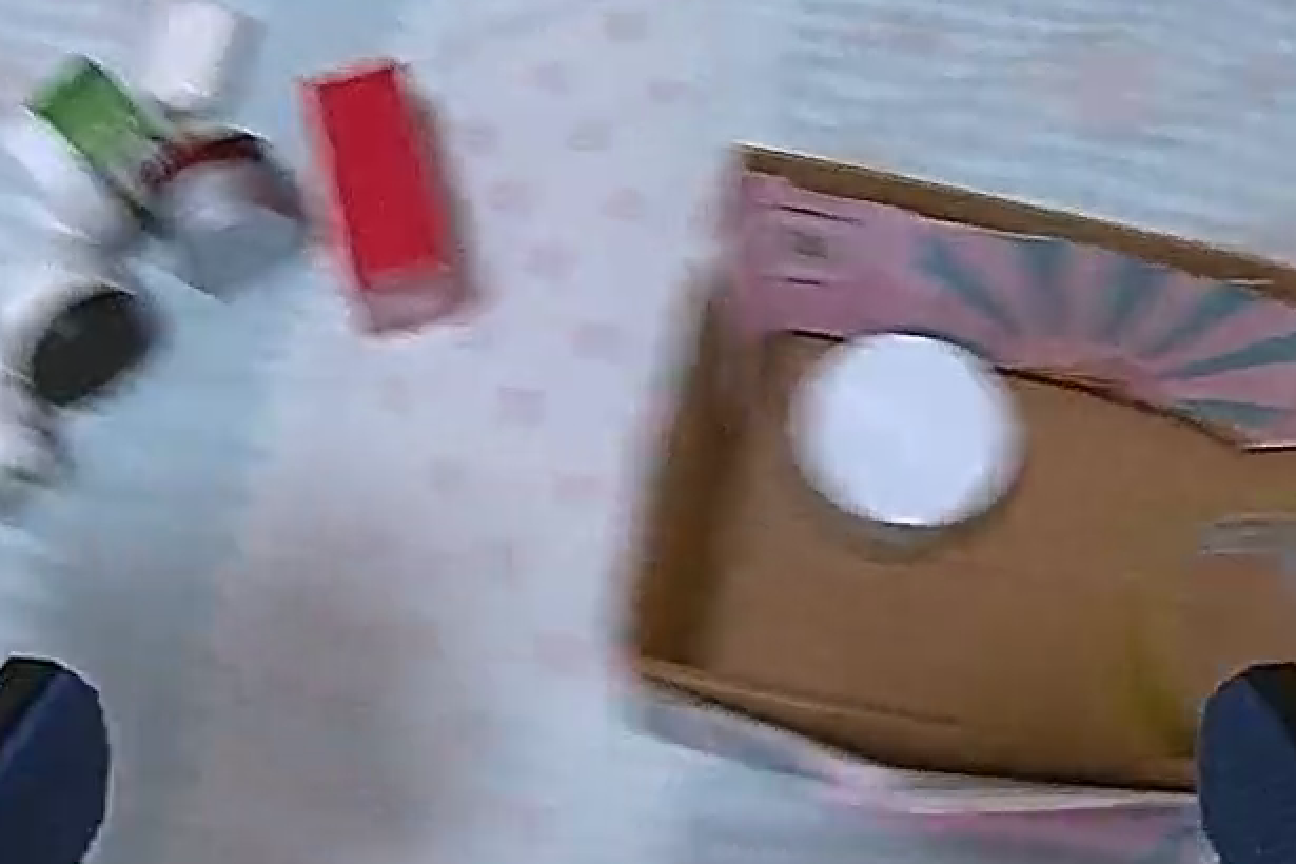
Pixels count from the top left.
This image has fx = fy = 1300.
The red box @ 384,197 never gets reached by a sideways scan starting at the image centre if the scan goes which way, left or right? right
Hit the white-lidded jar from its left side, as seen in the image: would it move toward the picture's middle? no
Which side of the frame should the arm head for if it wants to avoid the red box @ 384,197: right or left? right
